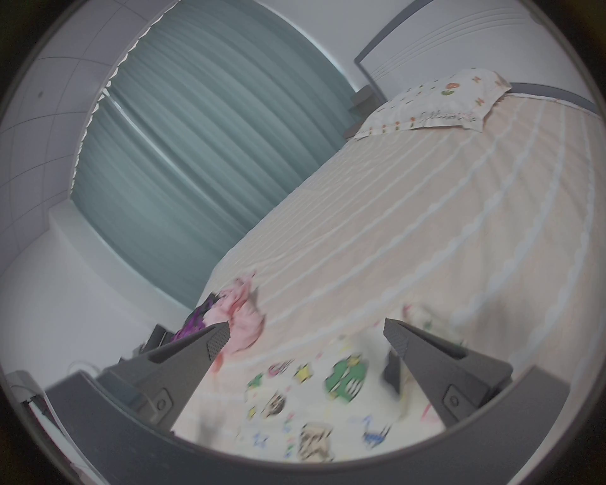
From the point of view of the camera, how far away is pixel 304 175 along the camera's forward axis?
1.387 metres

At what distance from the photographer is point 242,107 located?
3.446 ft

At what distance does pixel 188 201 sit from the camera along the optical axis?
4.425 ft

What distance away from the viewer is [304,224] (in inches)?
22.59

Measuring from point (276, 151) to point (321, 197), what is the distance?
0.917 m

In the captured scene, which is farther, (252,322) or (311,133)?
(311,133)

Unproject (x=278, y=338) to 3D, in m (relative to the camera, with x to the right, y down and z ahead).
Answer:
(-0.046, 0.183, 0.286)

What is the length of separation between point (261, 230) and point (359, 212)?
2.453ft

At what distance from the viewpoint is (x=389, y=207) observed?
311mm

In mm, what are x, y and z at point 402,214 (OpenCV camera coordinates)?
(186, -53, 272)

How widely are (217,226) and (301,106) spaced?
52.86 inches

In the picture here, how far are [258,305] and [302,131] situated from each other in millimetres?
1366

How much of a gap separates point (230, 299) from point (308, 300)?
0.762 ft

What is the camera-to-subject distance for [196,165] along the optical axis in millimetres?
1215

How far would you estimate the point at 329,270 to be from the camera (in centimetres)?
32.2

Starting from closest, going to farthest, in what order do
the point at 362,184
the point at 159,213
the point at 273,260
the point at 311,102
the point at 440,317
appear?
1. the point at 440,317
2. the point at 362,184
3. the point at 273,260
4. the point at 311,102
5. the point at 159,213

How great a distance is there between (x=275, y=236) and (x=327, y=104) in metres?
1.298

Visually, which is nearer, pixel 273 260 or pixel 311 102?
pixel 273 260

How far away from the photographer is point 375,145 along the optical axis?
598 mm

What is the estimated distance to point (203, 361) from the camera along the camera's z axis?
2.32 inches

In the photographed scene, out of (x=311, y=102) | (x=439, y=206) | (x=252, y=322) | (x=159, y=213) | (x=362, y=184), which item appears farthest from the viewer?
(x=159, y=213)

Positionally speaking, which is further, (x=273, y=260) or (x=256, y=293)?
(x=273, y=260)

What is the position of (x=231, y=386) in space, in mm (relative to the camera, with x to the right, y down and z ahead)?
(-157, 314, 270)
